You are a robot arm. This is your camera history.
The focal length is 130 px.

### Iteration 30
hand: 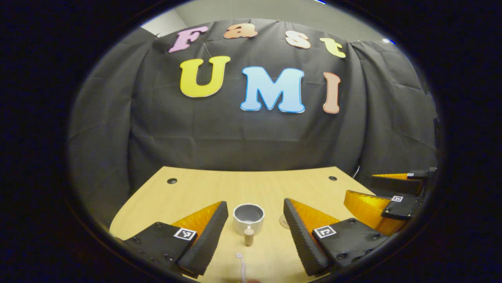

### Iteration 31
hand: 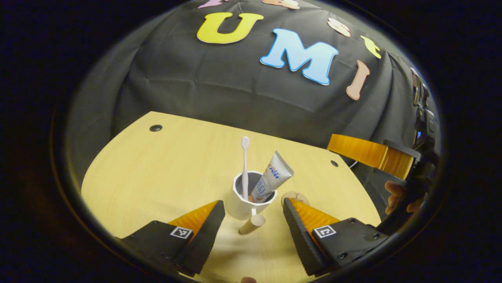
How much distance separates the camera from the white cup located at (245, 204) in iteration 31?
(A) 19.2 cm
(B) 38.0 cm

A

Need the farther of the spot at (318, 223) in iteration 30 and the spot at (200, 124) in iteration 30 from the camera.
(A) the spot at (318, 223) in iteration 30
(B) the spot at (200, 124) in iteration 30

B

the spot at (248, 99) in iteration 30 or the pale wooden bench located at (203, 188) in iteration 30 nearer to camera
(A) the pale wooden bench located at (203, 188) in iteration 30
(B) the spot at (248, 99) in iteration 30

A

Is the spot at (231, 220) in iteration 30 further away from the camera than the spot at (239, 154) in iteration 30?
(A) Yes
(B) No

B

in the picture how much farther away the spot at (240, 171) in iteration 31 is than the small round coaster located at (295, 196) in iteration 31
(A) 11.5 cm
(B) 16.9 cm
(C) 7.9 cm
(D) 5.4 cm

D

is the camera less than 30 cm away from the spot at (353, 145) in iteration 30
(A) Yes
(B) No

B

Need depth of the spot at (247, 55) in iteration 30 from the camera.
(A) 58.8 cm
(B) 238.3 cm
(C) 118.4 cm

A

